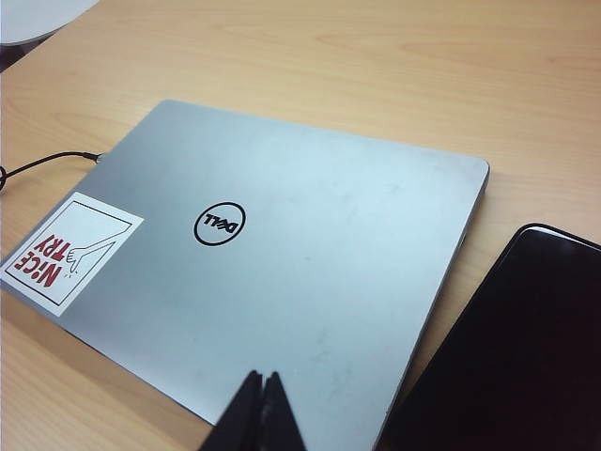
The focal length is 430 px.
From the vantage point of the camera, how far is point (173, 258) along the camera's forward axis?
305 millimetres

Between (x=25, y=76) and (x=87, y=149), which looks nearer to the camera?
(x=87, y=149)

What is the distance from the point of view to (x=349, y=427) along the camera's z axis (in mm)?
212

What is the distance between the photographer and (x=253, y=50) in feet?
1.65

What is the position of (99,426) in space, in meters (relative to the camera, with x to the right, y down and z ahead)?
(-0.127, 0.124, 0.263)

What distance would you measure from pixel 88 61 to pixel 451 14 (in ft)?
1.54

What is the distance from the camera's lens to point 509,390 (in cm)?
21.1

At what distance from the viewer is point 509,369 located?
0.22 metres

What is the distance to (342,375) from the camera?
0.23 metres

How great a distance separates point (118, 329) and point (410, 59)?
1.151 feet

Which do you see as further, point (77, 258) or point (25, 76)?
point (25, 76)

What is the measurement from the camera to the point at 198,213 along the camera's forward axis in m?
0.33

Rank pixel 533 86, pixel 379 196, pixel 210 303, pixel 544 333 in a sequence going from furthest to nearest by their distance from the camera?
pixel 533 86 > pixel 379 196 > pixel 210 303 > pixel 544 333

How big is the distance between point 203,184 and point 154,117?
123 millimetres

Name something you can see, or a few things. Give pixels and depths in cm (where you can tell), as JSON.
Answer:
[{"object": "phone", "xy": [512, 352], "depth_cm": 22.2}, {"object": "thin cord", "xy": [66, 154]}]

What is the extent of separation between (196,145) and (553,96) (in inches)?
11.81

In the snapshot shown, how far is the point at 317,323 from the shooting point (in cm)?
24.9

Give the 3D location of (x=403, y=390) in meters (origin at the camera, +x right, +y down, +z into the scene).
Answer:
(0.053, 0.091, 0.234)
